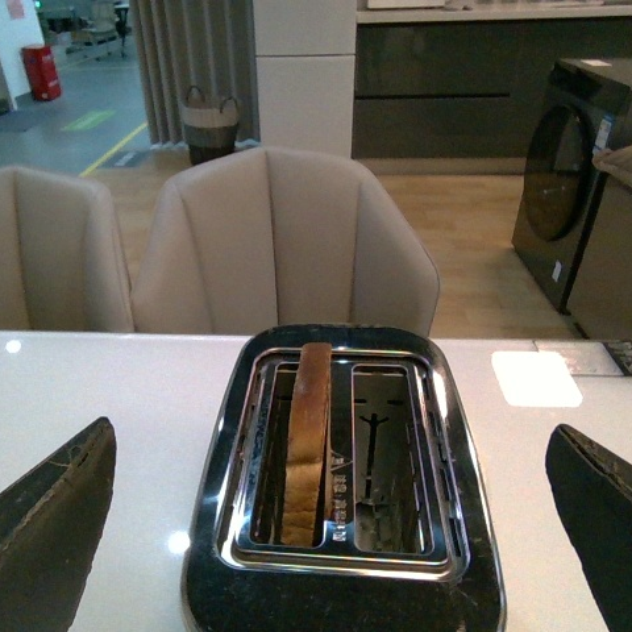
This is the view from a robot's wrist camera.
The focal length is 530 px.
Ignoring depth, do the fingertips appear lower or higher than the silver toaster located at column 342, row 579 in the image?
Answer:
In the image, the fingertips appear higher than the silver toaster located at column 342, row 579.
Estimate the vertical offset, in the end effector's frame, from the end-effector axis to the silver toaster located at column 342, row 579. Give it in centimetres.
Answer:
It's 15.1 cm down in the gripper's frame.
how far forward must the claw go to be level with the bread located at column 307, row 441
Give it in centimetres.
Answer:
Still 13.0 cm.
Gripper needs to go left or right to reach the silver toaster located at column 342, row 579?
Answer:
Right for the silver toaster located at column 342, row 579.
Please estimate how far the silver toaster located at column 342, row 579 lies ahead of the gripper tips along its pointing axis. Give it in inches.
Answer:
Roughly 2.8 in.
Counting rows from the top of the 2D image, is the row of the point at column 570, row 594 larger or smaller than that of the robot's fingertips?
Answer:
The row number is larger for the point at column 570, row 594.
